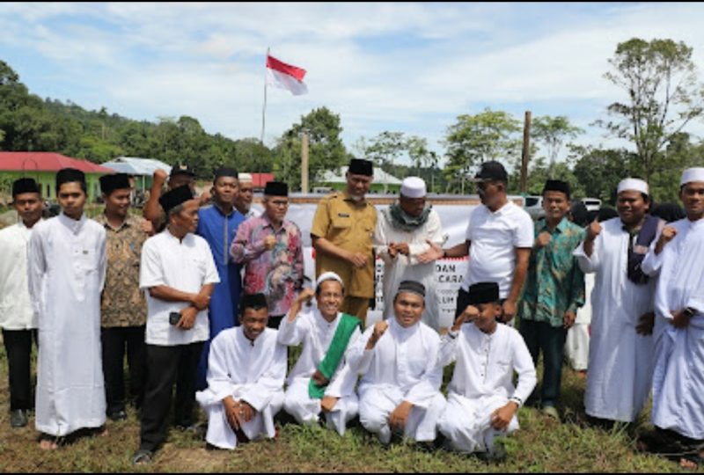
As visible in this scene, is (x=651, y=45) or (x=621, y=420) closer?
(x=621, y=420)

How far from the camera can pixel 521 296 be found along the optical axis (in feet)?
16.0

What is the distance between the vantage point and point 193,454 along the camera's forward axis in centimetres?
383

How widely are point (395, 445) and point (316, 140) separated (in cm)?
3775

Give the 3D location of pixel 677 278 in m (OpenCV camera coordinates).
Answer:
(2.26, 0.28, 3.77)

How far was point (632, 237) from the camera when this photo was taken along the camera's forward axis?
4.10 metres

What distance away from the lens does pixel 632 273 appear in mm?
4055

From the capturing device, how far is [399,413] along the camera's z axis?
12.4 feet

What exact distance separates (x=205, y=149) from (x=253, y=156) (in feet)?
21.9

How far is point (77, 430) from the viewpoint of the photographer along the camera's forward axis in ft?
13.0

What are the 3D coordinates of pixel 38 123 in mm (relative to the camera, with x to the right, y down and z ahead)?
(-25307, -9193, 43781)

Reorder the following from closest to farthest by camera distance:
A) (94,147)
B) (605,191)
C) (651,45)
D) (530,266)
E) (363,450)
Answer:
(363,450) < (530,266) < (651,45) < (605,191) < (94,147)

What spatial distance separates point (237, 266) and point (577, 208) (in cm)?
418

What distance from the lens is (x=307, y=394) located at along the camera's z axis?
13.6 feet

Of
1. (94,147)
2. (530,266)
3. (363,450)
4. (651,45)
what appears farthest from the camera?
(94,147)

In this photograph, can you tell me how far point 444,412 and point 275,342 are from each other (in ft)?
4.46

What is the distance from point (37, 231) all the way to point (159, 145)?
2316 inches

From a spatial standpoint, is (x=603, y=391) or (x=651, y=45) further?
(x=651, y=45)

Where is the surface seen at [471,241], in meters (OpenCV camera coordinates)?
(1.00, 0.03, 4.55)

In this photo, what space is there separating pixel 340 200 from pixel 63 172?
82.2 inches

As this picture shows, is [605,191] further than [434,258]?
Yes

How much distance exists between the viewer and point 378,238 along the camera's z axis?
15.1 feet

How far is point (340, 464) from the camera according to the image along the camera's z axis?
3.64 metres
